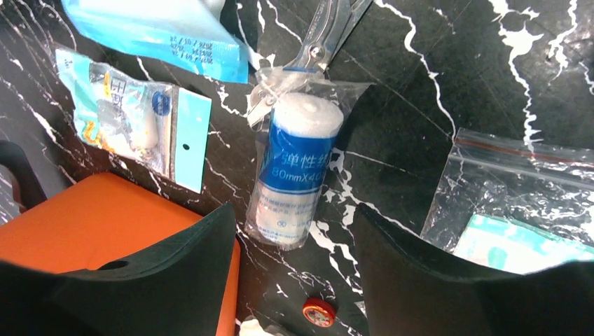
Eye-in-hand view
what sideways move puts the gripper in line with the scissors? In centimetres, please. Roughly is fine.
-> Right 2cm.
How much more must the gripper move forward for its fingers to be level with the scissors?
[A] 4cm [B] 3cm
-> [A]
